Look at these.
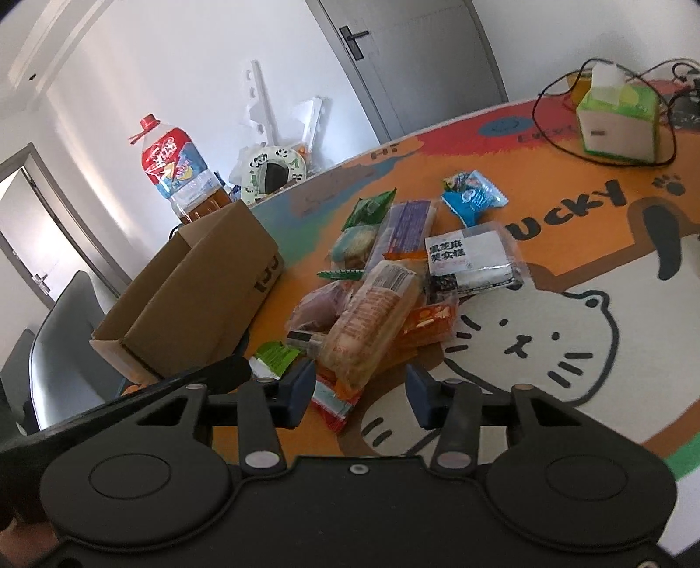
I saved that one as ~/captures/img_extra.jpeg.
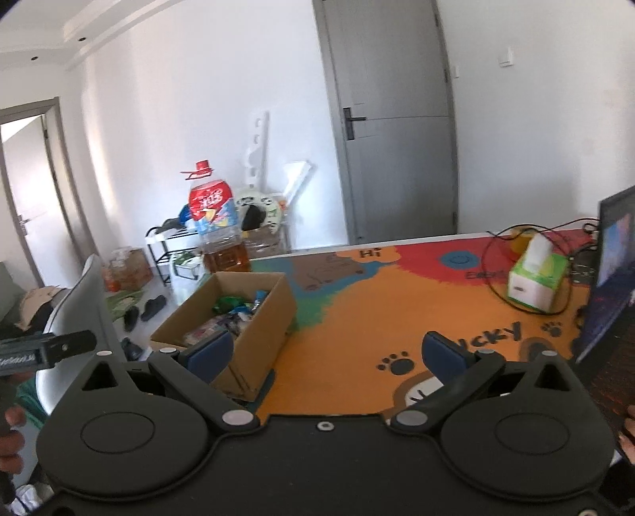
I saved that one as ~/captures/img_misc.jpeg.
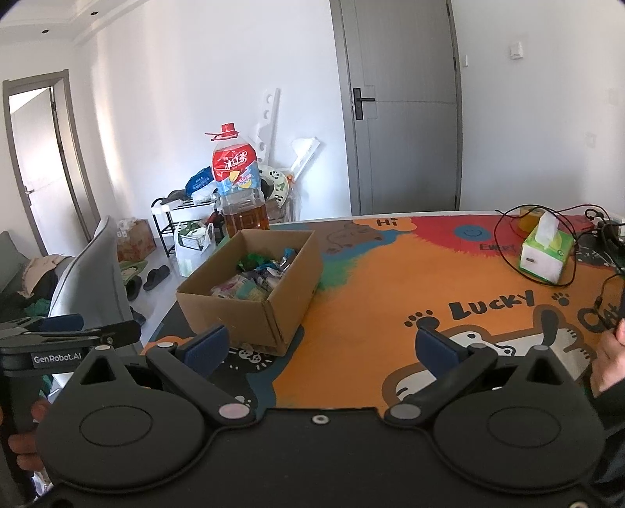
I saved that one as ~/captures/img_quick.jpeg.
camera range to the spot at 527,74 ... 86cm
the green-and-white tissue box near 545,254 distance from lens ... 41cm
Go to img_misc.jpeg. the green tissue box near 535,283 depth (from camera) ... 41cm
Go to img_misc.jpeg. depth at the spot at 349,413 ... 34cm
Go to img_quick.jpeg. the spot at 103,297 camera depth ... 51cm
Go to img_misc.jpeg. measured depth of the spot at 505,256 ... 60cm
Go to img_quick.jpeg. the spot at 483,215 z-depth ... 70cm
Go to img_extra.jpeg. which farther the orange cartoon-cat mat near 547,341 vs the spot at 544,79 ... the spot at 544,79
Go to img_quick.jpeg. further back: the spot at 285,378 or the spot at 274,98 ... the spot at 274,98
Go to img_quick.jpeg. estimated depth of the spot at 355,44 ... 158cm
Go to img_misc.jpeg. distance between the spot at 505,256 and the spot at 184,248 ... 238cm
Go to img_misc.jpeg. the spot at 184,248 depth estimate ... 234cm
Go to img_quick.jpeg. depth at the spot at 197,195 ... 207cm
